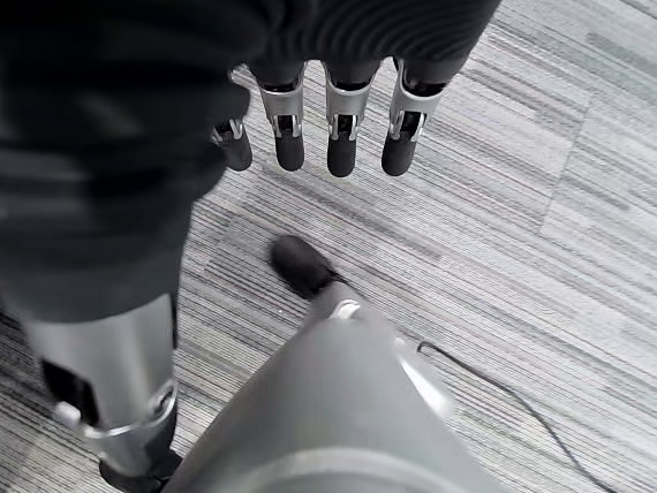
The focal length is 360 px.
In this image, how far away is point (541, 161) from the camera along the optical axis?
0.649 m

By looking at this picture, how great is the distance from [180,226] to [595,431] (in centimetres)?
73.4

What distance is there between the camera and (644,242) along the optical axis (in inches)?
25.05

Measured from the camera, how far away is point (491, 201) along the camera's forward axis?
2.064ft

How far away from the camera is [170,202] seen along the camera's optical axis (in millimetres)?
58

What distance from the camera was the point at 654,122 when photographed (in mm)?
679

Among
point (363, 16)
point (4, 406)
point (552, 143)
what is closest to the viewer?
point (363, 16)

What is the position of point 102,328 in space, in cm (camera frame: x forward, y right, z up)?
(6.1, -3.9, -1.4)

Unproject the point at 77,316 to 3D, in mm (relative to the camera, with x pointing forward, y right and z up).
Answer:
(58, -41, -11)

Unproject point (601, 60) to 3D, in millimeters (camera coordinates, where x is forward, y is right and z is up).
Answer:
(694, 500, 342)

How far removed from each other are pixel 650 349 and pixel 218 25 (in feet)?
2.604

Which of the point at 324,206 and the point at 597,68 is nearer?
the point at 324,206

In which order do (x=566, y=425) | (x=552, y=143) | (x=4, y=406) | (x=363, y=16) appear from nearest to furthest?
1. (x=363, y=16)
2. (x=4, y=406)
3. (x=566, y=425)
4. (x=552, y=143)

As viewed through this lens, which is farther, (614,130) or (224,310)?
(614,130)

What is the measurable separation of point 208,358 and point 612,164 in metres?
0.755

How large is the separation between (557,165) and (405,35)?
695 mm

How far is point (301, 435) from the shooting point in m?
0.123

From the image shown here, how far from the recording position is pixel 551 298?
0.607 metres

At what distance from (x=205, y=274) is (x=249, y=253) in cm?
7.5

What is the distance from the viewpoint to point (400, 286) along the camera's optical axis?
590 millimetres

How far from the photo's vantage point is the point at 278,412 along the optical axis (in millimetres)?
137

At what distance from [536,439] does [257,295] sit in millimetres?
481

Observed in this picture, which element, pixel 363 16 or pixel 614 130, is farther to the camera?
pixel 614 130
